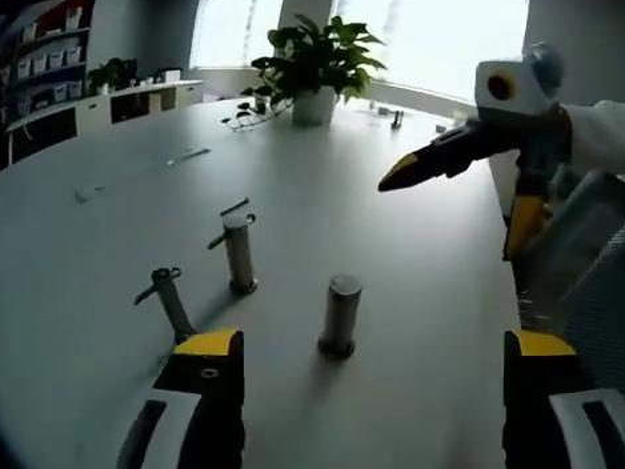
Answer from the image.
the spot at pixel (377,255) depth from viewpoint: 29.3 cm
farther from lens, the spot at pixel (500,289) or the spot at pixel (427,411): the spot at pixel (500,289)
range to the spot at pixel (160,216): 32.2 cm
